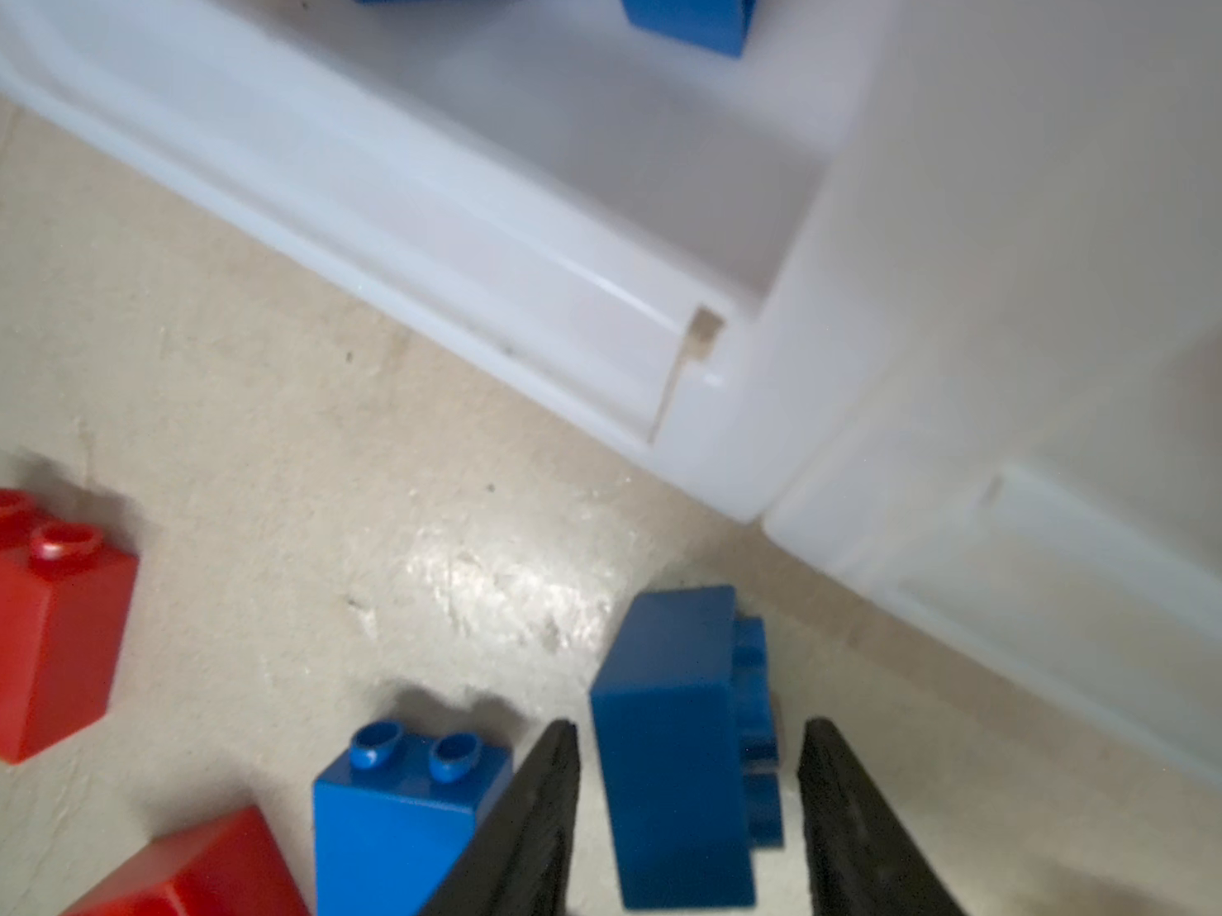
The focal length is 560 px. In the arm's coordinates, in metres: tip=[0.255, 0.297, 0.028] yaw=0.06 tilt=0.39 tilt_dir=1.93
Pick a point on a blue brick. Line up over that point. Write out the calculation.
Blue brick: pixel (676, 752)
Where the gripper would land: (685, 761)
Gap right in the image: about 0.001 m
Gap up in the image: about 0.012 m
Image right, in the arm's axes = (cos(yaw), sin(yaw)) = (cos(0.06), sin(0.06)) = (0.998, 0.060)
Image up, in the arm's axes = (-sin(yaw), cos(yaw)) = (-0.060, 0.998)
Move = gap right * image right + gap up * image up = 0.001 * (0.998, 0.060) + 0.012 * (-0.060, 0.998) = (0.000, 0.012) m
New position = tip + move = (0.255, 0.297) + (0.000, 0.012) = (0.255, 0.309) m
Length of the move = sqrt(0.000^2 + 0.012^2) = 0.012 m
Lined up to begin with (within 0.02 m)? 0.012 < 0.02, so yes
